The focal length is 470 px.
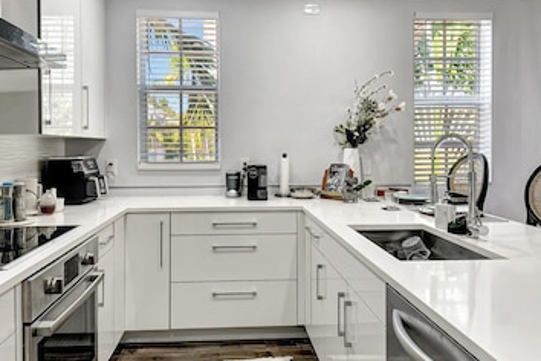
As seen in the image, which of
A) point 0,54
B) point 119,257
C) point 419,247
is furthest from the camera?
point 119,257

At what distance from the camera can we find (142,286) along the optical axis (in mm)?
2882

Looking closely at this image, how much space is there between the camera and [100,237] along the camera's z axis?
2320mm

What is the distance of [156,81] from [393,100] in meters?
1.80

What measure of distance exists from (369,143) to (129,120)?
182cm

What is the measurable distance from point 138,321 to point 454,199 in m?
2.05

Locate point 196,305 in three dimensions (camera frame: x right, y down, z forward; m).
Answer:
(-0.46, 0.75, 2.93)

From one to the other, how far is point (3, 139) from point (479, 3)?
3463 mm

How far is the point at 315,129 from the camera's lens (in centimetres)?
356

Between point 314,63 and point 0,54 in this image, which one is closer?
point 0,54

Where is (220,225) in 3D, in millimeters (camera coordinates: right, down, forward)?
(-310, 269, 2909)

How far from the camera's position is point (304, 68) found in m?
3.52

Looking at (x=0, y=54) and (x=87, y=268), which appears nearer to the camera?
(x=0, y=54)

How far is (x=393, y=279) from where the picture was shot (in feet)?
4.45

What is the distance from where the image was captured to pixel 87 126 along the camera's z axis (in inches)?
111

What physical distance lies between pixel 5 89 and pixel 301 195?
77.8 inches

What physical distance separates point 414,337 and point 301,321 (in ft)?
5.98

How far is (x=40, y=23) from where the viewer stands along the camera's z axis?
6.99ft

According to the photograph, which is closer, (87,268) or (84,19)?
(87,268)

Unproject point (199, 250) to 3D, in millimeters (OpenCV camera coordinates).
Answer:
(-440, 417, 2904)

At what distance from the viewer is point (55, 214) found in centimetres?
255

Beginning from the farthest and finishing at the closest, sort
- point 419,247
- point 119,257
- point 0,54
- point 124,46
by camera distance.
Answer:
point 124,46, point 119,257, point 419,247, point 0,54

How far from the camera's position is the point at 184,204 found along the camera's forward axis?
9.79 feet
